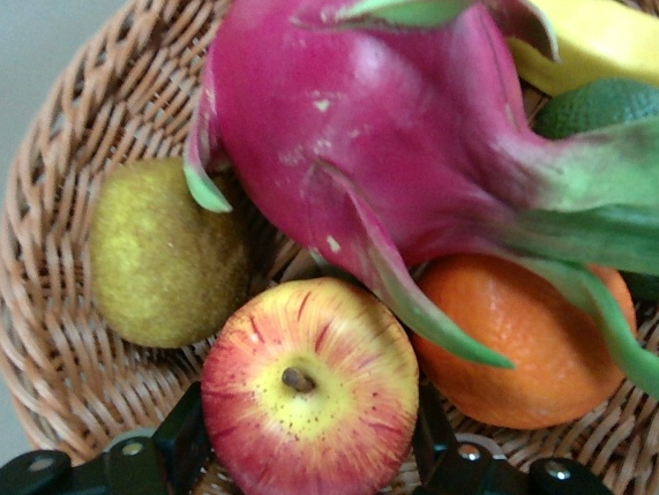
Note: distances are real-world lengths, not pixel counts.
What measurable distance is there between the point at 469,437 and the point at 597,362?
0.149ft

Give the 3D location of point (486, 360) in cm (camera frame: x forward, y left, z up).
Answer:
(10.2, -3.6, -2.6)

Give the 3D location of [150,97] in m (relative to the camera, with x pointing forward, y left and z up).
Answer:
(0.175, 0.069, 0.058)

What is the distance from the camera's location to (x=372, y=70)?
110 millimetres

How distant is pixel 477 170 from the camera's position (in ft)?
0.377

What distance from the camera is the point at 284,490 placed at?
0.402 ft

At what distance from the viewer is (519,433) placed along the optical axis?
167 mm

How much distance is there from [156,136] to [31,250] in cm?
6.4

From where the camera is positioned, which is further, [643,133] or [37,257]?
[37,257]

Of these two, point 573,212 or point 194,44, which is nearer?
point 573,212

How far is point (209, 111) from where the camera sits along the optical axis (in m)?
0.142

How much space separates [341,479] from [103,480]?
59mm

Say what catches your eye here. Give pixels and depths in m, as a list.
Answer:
- orange fruit (523, 344): 0.129 m
- dragon fruit (360, 142): 0.112 m
- apple (311, 406): 0.125 m
- brownish-green oval fruit (165, 263): 0.142 m

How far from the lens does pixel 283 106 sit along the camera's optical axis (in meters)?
0.116

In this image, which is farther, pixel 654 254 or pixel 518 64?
pixel 518 64

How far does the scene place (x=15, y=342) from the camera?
141 mm

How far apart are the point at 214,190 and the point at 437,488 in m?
0.092

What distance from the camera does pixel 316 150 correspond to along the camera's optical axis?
0.114 metres
